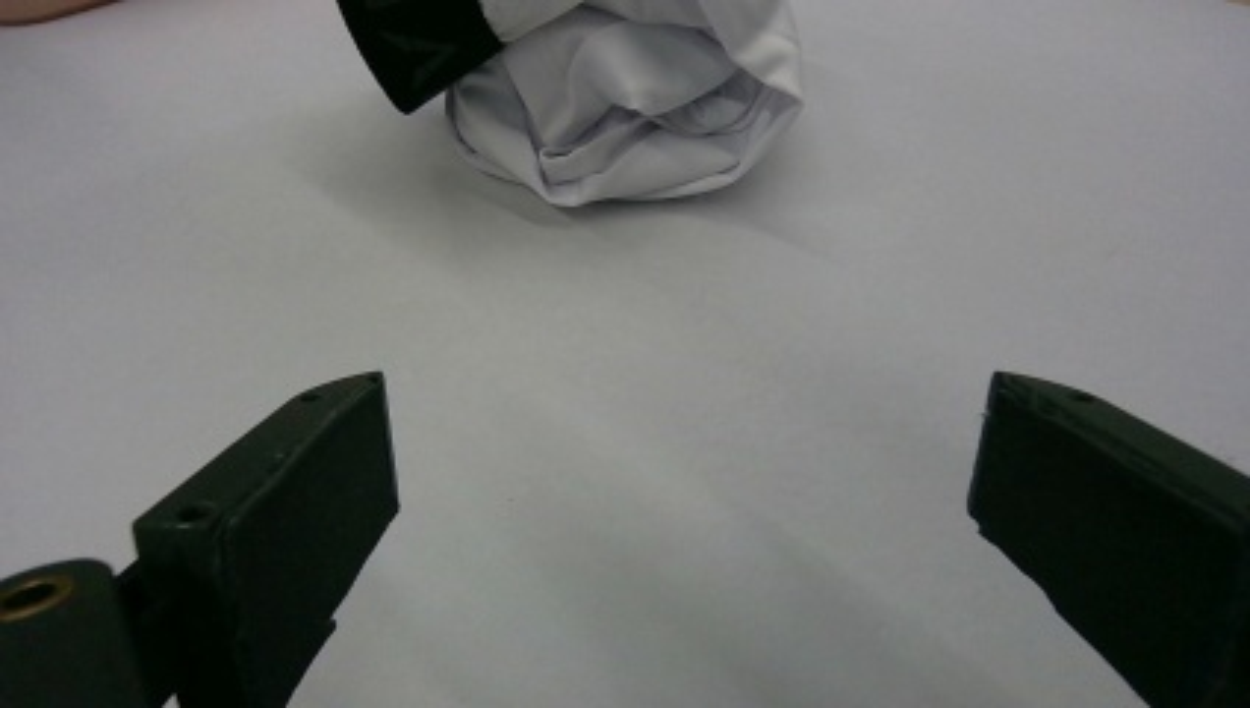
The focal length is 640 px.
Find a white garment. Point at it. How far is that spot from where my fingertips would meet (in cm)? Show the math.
Where the fingertips would meet: at (674, 390), depth ≈ 11.2 cm
White garment: at (635, 101), depth ≈ 17.6 cm
Forward = object depth - fingertip depth = 17.6 - 11.2 = 6.4 cm
Right of the fingertips ≈ -0.6 cm
Down from the fingertips ≈ -7.6 cm
Total distance = √(forward² + right² + down²) = √(6.4² + (-0.6)² + (-7.6)²) = 10.0 cm
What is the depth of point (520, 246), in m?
0.193
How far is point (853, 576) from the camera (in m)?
0.127
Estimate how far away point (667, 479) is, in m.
0.141
